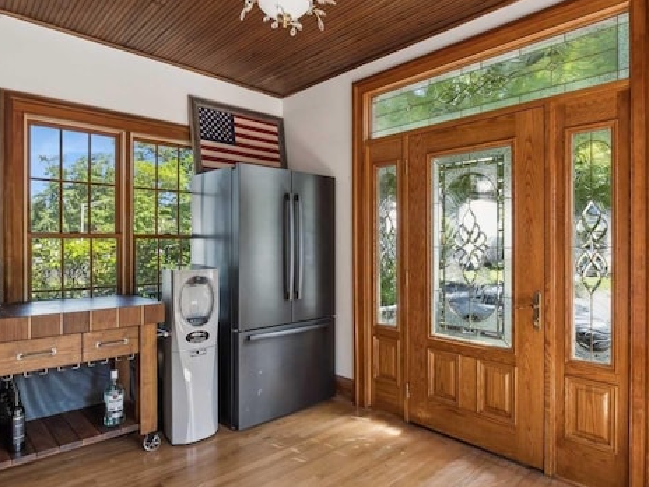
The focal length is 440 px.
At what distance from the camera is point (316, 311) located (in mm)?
3995

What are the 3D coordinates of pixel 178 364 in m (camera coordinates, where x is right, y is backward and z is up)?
(-1.05, -3.19, -0.87)

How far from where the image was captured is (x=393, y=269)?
12.3 feet

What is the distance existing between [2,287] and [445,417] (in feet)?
10.8

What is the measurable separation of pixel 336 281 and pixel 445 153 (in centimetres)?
156

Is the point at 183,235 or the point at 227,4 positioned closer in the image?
the point at 227,4

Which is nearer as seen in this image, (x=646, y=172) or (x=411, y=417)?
(x=646, y=172)

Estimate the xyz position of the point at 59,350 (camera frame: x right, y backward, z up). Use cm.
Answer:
(-160, -269, -65)

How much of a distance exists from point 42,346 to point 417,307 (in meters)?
2.58

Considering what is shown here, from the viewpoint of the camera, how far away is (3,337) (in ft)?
8.13

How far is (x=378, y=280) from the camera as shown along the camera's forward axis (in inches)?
153

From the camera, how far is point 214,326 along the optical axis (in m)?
3.38

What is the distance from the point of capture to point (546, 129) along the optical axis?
279 cm

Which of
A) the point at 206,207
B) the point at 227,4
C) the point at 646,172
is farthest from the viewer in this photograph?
the point at 206,207

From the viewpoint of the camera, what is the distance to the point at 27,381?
313 cm

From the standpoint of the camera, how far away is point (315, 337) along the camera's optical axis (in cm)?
400

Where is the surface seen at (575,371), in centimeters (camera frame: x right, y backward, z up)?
(153, -266, -78)

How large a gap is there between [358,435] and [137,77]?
3446 mm

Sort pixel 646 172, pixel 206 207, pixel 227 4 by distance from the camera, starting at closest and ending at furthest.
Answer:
pixel 646 172
pixel 227 4
pixel 206 207

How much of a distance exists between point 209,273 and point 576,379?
2.57 metres

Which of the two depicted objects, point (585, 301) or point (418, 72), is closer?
point (585, 301)

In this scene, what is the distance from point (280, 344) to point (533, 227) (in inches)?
84.7

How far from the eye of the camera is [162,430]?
3.34m
